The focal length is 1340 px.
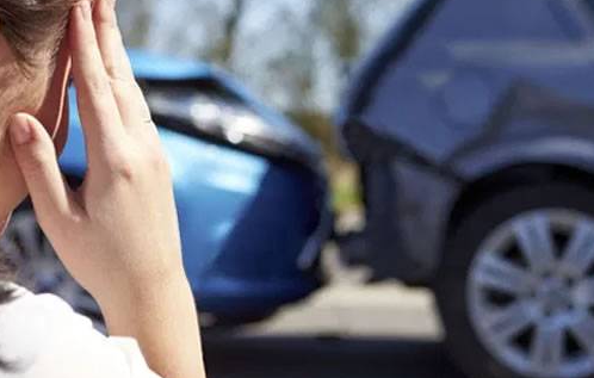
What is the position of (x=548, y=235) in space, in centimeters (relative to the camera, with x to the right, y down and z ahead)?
(80, 15, 432)

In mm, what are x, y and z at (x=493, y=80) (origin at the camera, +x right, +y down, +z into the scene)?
(639, -354, 4394)

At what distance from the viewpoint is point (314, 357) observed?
17.1ft

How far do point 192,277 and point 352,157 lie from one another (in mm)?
716

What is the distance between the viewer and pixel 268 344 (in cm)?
554

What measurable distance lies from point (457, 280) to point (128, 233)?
3.42 metres

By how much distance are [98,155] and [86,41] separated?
0.09 m

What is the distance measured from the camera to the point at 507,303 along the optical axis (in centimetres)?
438

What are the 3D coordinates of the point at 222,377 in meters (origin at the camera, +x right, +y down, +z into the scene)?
(-0.26, 0.67, 4.79)

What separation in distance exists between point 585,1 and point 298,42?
24877mm

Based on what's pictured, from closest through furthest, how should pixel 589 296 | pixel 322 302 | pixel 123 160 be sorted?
pixel 123 160 < pixel 589 296 < pixel 322 302

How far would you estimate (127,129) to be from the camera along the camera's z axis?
3.41 feet

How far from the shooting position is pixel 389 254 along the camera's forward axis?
4.44 meters

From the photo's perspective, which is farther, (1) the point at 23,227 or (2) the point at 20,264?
(1) the point at 23,227

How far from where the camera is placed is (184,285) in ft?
3.46

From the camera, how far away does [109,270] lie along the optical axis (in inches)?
39.8

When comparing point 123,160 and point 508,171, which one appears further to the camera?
point 508,171

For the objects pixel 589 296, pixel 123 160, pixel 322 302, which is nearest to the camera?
pixel 123 160

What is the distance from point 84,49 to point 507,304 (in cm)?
347

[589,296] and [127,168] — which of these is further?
[589,296]

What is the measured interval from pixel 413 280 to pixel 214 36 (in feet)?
76.9

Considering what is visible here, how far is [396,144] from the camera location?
4.44 m

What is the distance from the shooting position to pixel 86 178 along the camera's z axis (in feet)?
3.32
